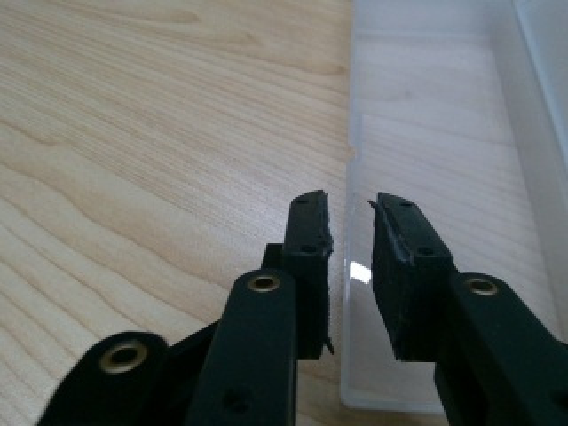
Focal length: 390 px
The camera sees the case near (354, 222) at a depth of 13.3 centimetres.
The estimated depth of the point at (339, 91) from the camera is 16.7 centimetres.
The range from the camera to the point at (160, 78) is 17.9 centimetres.
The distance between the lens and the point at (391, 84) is 16.6 centimetres.
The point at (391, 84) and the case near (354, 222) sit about 7.3 centimetres from each other.
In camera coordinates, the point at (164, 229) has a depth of 14.1 centimetres.
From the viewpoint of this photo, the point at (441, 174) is 14.2 centimetres away.
